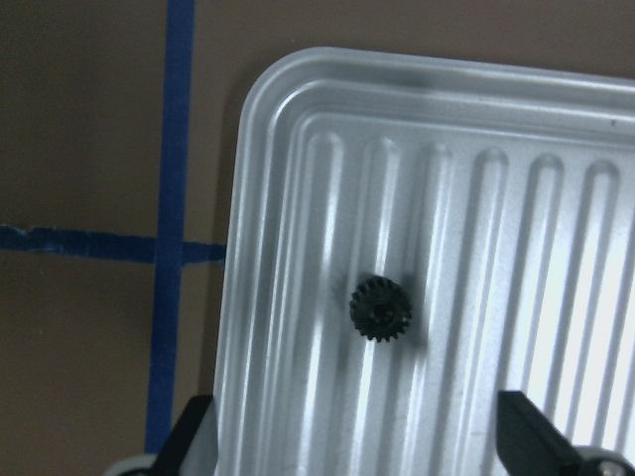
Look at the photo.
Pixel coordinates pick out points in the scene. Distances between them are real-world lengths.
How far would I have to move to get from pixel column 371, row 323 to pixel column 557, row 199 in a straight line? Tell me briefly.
Roughly 3.2 inches in a straight line.
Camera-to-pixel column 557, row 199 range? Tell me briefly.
That's 6.6 inches.
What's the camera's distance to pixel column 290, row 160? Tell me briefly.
That's 6.6 inches.
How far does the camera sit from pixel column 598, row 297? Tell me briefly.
Somewhere near 6.7 inches.
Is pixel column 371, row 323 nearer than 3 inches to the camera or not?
no
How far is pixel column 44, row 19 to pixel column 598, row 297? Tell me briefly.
That's roughly 9.0 inches.
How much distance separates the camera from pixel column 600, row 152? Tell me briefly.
Estimated at 6.6 inches.
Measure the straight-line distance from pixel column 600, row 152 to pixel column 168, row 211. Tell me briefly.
~6.3 inches
